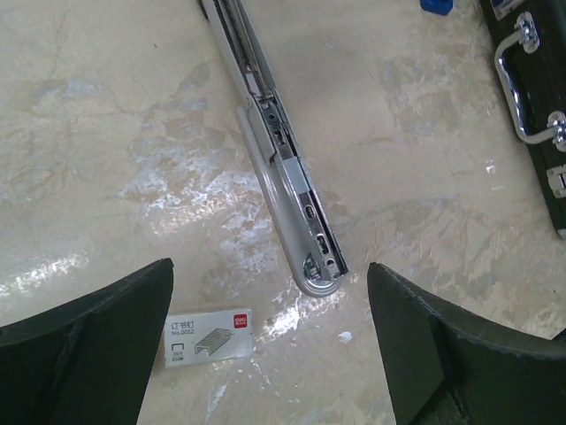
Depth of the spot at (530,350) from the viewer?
0.065m
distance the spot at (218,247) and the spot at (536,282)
0.294m
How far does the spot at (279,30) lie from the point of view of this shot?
0.281m
